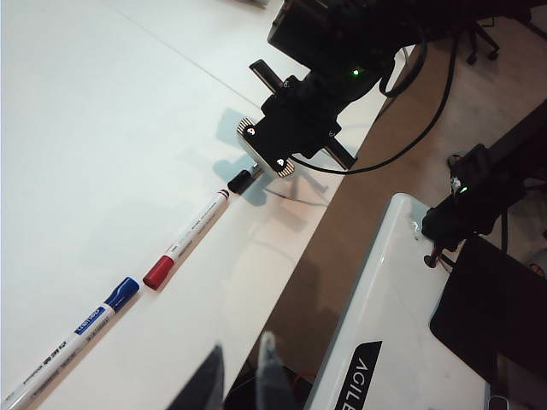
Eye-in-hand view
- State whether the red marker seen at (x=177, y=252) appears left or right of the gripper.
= left
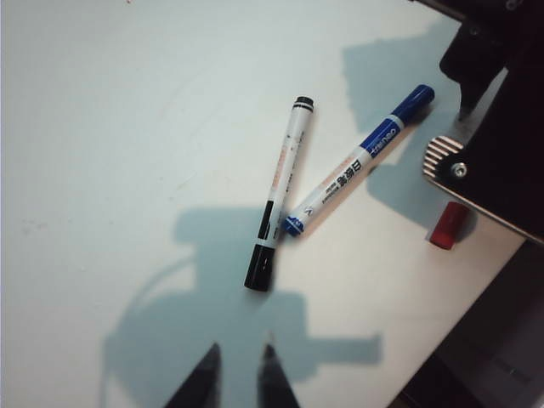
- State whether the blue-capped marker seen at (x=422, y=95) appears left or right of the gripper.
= right
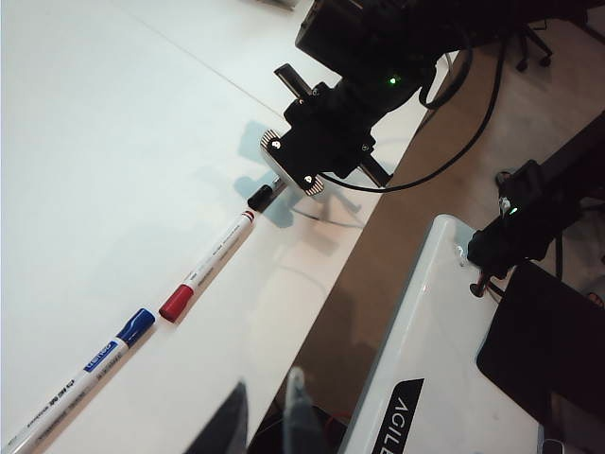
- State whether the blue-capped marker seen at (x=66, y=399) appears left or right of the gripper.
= left
